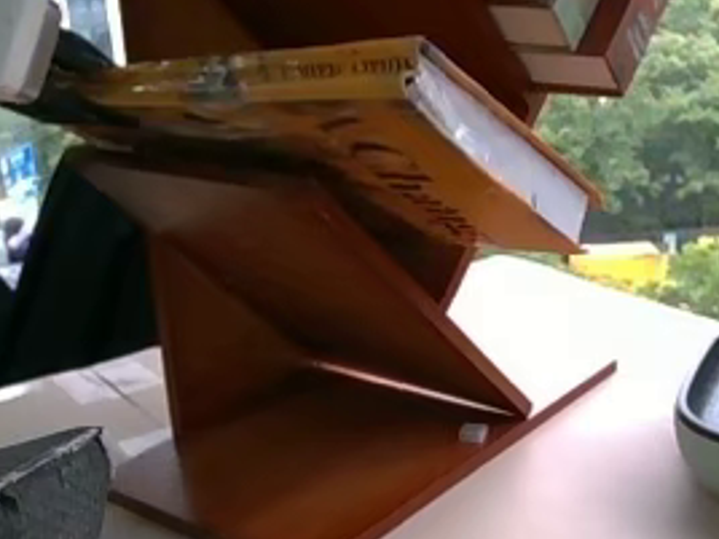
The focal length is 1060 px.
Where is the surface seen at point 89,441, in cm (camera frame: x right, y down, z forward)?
(-2.5, 1.6, 9.8)

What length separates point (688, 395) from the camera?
511mm

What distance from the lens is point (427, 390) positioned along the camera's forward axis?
620 millimetres

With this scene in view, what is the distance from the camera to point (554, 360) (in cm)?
66.1

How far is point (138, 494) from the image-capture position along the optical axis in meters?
0.525

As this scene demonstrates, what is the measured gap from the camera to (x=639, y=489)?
1.657 feet

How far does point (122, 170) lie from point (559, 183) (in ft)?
0.684

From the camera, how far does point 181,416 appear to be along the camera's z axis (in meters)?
0.598

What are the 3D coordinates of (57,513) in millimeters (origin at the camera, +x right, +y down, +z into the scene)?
(-25, 21, 89)

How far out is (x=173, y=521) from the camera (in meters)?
0.501

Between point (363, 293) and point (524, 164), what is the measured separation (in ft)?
0.439

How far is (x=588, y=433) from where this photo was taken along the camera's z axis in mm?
567

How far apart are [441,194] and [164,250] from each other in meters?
0.193

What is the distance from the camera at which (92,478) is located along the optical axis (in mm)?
98

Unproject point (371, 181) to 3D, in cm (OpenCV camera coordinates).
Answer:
(0.6, -3.8, 46.3)
